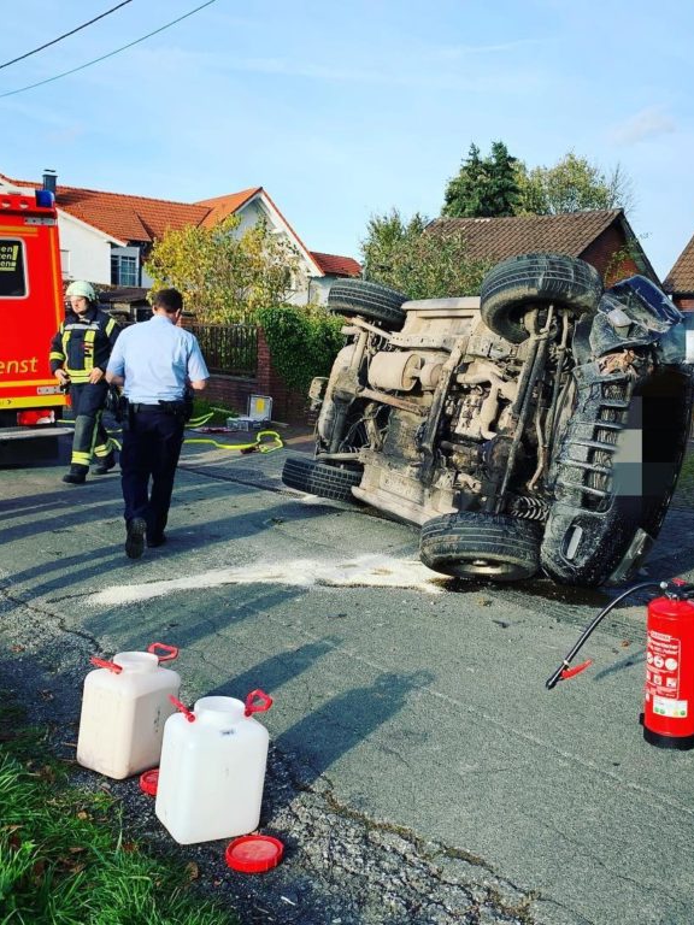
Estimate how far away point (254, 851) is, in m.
2.928
